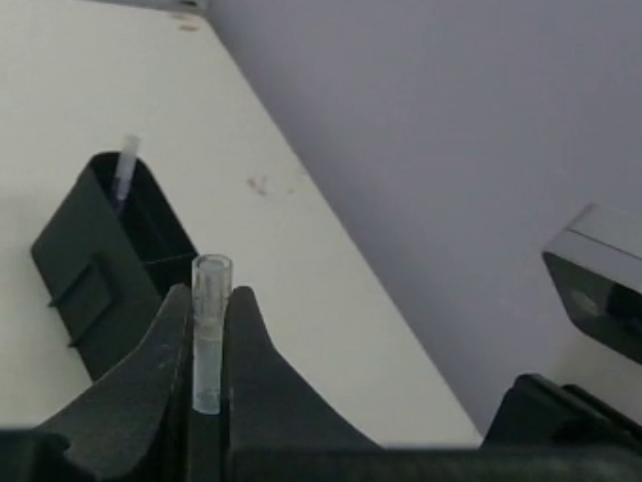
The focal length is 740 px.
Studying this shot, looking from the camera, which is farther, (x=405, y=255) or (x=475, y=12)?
(x=405, y=255)

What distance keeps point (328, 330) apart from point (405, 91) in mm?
287

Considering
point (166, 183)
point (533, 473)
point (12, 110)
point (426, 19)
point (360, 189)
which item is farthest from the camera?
point (360, 189)

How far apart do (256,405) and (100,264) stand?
1.315 ft

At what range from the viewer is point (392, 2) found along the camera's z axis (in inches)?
31.90

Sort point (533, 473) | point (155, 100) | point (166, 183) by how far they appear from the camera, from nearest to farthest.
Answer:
point (533, 473)
point (166, 183)
point (155, 100)

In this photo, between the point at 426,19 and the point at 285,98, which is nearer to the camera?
the point at 426,19

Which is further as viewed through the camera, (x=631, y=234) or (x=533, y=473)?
(x=631, y=234)

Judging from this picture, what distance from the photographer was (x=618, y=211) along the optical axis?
0.221 meters

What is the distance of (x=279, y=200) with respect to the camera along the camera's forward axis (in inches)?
30.28

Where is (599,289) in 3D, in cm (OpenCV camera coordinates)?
(7.8, 1.3, 21.6)

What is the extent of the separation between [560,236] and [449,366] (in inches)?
24.02

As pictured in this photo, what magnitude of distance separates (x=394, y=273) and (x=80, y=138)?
0.387 metres

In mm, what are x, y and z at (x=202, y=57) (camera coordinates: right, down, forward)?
(-139, -214, 842)

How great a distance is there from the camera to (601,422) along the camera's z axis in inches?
8.87

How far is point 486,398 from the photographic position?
0.795m

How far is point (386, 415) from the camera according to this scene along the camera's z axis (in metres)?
0.682

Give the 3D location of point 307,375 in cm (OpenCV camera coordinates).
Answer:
(-1.3, 11.6, 64.1)

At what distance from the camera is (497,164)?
2.504ft

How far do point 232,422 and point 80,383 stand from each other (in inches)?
17.13

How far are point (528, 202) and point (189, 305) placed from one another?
0.661m

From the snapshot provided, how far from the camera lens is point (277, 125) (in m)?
0.911

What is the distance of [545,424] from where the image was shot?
226 millimetres
